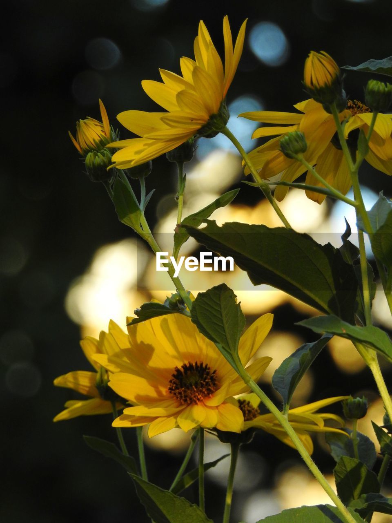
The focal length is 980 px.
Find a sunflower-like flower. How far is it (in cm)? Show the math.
Pixel: (180, 376)
Edge pixels: (110, 381), (266, 366)
Size in pixels = √((266 - 110)² + (381 - 366)²) = 157 px
Real size ≈ 7.1 cm
Distance from the camera = focal length · real size / size in pixels = 980 · 7.1 / 157 = 44.3 cm
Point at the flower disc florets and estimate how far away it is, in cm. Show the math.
Pixel: (192, 383)
Edge pixels: (169, 390), (216, 375)
Size in pixels = √((216 - 169)² + (390 - 375)²) = 49 px
Real size ≈ 2.2 cm
Distance from the camera = focal length · real size / size in pixels = 980 · 2.2 / 49 = 44.0 cm
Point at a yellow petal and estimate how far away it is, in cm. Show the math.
Pixel: (272, 117)
Edge pixels: (238, 115), (301, 118)
Size in pixels = √((301 - 238)² + (118 - 115)²) = 63 px
Real size ≈ 2.7 cm
Distance from the camera = focal length · real size / size in pixels = 980 · 2.7 / 63 = 42.0 cm
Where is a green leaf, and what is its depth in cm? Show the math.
Pixel: (287, 262)
Edge pixels: (185, 226), (356, 295)
Size in pixels = √((356 - 185)² + (295 - 226)²) = 184 px
Real size ≈ 6.7 cm
Distance from the camera = focal length · real size / size in pixels = 980 · 6.7 / 184 = 35.7 cm
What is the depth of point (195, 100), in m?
0.400
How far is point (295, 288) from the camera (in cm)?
36.4
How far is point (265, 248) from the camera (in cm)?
35.5
